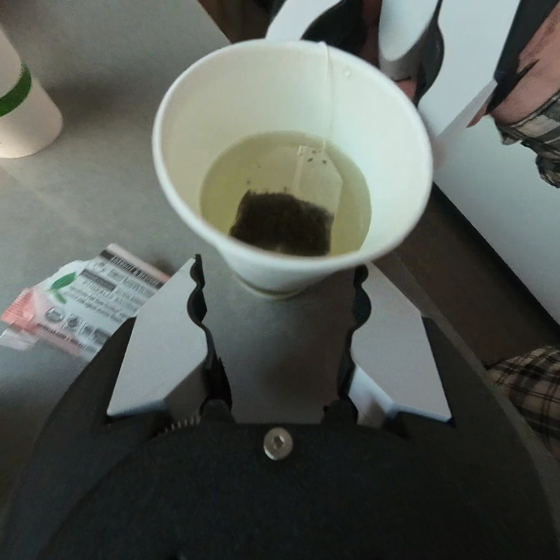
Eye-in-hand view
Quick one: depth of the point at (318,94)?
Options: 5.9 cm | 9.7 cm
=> 9.7 cm
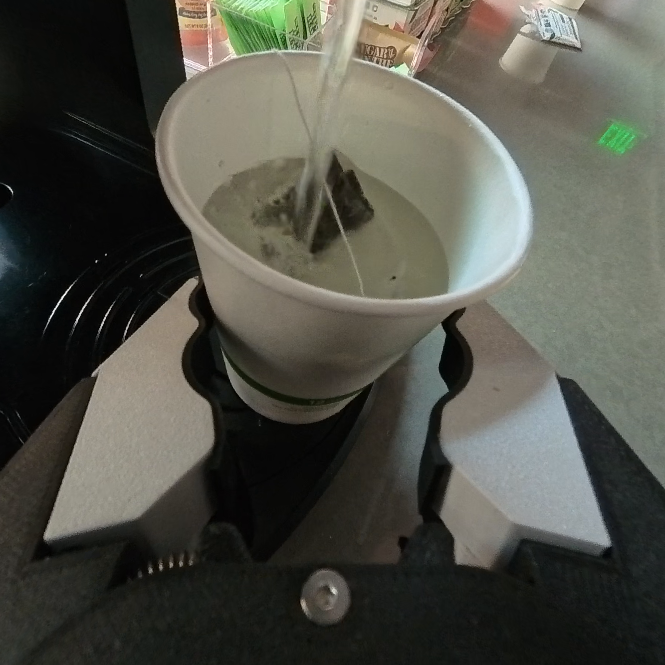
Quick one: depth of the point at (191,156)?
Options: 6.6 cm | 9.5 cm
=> 9.5 cm
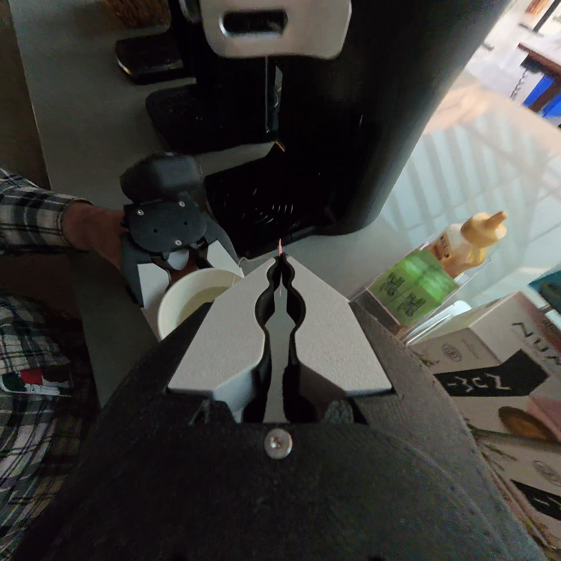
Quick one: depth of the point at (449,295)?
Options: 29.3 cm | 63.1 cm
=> 29.3 cm
